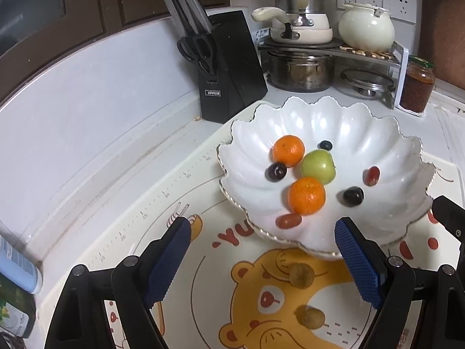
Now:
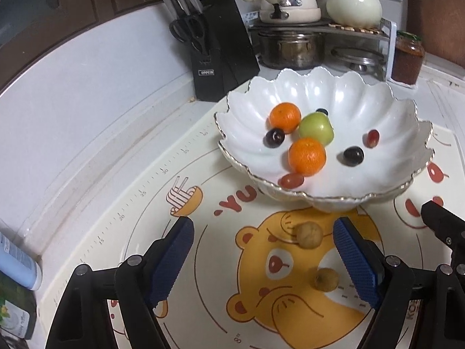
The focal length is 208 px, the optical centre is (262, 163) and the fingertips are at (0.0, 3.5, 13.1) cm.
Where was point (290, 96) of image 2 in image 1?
[296, 127]
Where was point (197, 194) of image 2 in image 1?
[197, 223]
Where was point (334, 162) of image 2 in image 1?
[333, 201]
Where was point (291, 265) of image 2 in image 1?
[282, 301]
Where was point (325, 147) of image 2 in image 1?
[326, 186]
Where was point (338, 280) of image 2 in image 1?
[324, 320]
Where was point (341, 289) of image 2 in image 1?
[326, 327]
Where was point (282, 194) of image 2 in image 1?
[276, 241]
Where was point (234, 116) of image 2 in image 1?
[237, 147]
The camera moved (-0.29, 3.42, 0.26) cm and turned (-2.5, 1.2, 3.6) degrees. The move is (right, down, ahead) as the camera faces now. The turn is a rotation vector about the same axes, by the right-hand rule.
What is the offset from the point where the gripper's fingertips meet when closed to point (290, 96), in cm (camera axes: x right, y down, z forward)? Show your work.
In image 1: (296, 127)
Lens distortion: too large to triangulate
Depth ≈ 34.3 cm
Right of the camera ≈ 4.9 cm
Down from the camera ≈ -11.6 cm
From the fingertips = (right, down, depth) - fingertips = (4.9, -11.6, 34.3) - (0.0, 3.5, 13.1) = (4.9, -15.1, 21.2) cm
Between the fingers? no
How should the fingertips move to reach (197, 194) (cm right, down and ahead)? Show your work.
In image 1: (197, 223)
Lens distortion: too large to triangulate
Depth ≈ 25.7 cm
Right of the camera ≈ -8.4 cm
Down from the camera ≈ 4.0 cm
From the fingertips = (right, down, depth) - fingertips = (-8.4, 4.0, 25.7) - (0.0, 3.5, 13.1) = (-8.4, 0.5, 12.6) cm
Between the fingers? no
